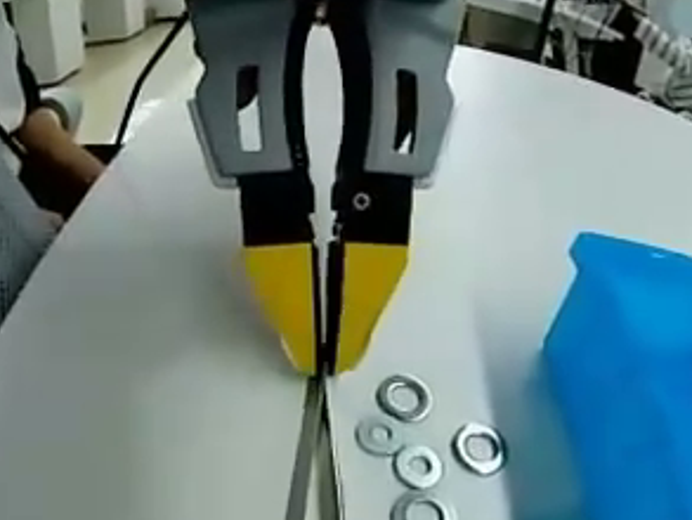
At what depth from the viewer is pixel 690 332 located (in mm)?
190

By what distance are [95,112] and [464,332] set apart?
2.61m

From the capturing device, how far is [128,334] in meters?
0.17

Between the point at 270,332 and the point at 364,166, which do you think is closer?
the point at 364,166

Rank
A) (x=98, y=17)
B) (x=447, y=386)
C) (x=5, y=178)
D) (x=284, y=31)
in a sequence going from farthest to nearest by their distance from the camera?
(x=98, y=17)
(x=5, y=178)
(x=447, y=386)
(x=284, y=31)

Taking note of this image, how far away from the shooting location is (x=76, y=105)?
0.85 metres

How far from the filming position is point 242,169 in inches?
5.68

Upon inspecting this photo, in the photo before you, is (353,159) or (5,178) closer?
(353,159)

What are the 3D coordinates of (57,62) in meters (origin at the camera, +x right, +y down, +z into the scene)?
(-1.777, -1.393, 2.681)

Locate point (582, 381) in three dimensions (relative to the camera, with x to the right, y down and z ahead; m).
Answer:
(0.082, 0.038, 0.154)

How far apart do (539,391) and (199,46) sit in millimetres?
167

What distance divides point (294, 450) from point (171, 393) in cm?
4.7

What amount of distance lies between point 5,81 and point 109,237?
0.62 m

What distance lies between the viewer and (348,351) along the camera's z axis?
0.16m

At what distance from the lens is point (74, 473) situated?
126mm

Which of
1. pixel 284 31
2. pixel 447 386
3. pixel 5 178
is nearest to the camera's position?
pixel 284 31

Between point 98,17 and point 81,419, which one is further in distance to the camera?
point 98,17

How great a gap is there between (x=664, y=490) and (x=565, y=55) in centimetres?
237.6

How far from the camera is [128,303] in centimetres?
18.7

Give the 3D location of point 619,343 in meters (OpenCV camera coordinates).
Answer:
(0.084, 0.021, 0.135)

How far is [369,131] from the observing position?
0.15 metres

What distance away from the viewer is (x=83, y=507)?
0.12m

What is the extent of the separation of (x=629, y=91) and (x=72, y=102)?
7.347ft
